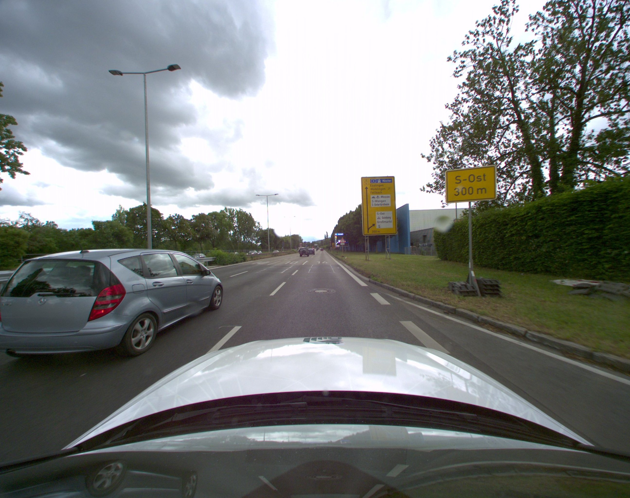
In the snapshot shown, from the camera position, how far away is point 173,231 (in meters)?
50.5

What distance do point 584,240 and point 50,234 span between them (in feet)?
159

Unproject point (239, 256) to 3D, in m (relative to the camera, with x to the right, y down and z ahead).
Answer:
(-8.44, 0.91, 24.72)

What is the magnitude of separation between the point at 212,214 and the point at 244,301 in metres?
71.2

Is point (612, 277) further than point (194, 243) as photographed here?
No

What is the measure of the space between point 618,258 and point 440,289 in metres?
4.78

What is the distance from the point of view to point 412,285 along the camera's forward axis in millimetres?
7851

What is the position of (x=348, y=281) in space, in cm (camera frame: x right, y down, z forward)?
(130, 148, 1047)

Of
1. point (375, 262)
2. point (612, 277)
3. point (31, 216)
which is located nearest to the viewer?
point (612, 277)

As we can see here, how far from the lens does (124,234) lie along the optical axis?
1187 inches

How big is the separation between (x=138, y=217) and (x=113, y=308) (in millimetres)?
52969

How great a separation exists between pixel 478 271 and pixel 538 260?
2164 mm

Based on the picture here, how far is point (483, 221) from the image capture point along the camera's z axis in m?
11.7

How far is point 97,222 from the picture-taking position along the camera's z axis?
28383 millimetres

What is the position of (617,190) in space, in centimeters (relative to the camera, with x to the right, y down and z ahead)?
(823, -157, 652)

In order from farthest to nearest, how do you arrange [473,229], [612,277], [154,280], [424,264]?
1. [424,264]
2. [473,229]
3. [612,277]
4. [154,280]

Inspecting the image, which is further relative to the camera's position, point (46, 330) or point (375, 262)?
point (375, 262)

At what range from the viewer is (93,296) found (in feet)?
9.24

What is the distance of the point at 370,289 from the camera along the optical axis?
8433mm

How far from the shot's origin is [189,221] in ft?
199

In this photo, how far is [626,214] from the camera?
6.32 meters

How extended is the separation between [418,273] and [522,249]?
4290 millimetres

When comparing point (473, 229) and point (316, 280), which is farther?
point (473, 229)
